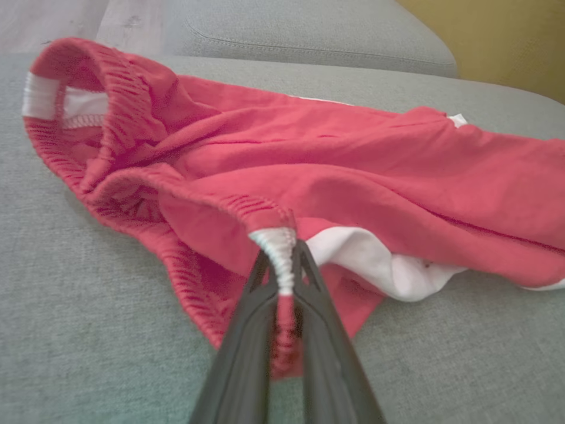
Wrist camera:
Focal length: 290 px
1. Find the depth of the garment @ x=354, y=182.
Approximately 13 centimeters.
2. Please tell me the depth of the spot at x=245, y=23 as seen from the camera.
The camera is 44 centimeters from the spot at x=245, y=23.
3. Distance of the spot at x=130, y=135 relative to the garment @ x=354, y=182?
Best guess: 10 centimeters.
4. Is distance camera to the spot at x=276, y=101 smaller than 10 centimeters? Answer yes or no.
no
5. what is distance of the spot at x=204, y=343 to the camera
It's about 11 centimeters away.
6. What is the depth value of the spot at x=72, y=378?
I'd say 10 centimeters.
